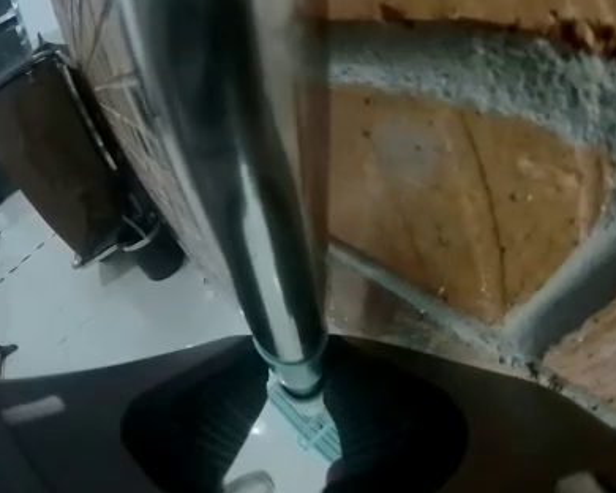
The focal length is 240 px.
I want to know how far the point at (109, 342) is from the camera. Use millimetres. About 917 millimetres from the camera.
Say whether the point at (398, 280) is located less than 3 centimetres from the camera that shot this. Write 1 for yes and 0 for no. 0
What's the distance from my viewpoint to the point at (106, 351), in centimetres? I'd say 89.4 centimetres.
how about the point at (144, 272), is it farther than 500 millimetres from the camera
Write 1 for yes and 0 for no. 1
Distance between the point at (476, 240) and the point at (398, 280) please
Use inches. It's about 1.2 inches.
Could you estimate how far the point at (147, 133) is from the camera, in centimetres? Around 21.2 centimetres.
